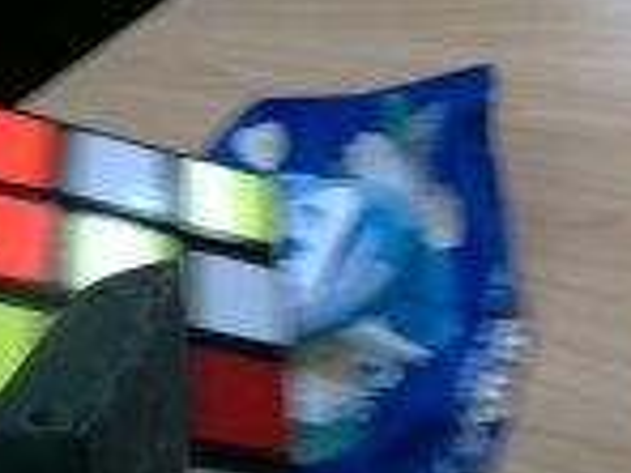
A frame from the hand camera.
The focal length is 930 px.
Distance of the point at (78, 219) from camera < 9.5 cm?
no
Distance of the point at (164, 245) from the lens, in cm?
around 17.4 cm
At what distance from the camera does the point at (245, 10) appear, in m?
around 0.591 m
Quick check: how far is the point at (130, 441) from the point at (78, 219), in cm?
around 9.9 cm
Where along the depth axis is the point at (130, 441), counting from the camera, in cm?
around 7.8 cm
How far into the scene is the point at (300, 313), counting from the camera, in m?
around 0.281 m
